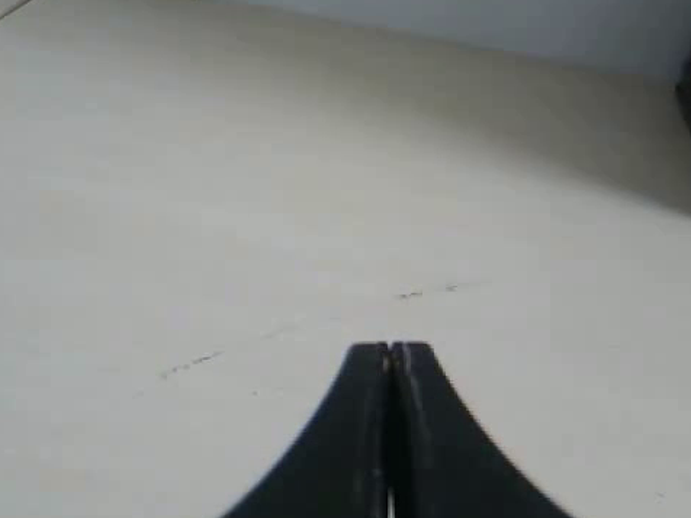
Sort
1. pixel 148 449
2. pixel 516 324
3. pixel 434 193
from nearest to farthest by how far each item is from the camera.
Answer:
pixel 148 449, pixel 516 324, pixel 434 193

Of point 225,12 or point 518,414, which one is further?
point 225,12

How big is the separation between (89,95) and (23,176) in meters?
0.100

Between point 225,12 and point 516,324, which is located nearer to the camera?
point 516,324

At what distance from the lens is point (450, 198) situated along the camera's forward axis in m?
0.449

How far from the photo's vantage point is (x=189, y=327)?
34.4 cm

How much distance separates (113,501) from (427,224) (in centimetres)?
22.8

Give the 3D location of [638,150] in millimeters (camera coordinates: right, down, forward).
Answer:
(220, -82, 523)

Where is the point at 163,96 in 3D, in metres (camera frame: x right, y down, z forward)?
(-0.128, -0.115, 0.504)

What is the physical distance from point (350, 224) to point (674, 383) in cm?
19.0

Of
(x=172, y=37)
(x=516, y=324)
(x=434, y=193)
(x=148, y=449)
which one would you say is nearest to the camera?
(x=148, y=449)

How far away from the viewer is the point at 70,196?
40.7 centimetres

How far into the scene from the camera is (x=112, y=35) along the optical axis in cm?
56.5

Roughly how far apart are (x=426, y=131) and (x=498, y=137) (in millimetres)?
54

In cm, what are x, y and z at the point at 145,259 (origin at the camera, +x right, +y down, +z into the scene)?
(-10.2, 0.0, 37.6)

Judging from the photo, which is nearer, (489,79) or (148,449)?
(148,449)

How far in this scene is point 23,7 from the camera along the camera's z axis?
58.7cm

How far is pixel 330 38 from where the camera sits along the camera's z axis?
613 mm

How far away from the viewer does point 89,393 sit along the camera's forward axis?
0.310 meters

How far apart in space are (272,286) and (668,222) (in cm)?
26.3

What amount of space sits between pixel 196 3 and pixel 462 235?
0.366 metres

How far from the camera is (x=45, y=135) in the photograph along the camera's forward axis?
1.476ft

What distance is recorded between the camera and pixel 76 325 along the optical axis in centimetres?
33.7
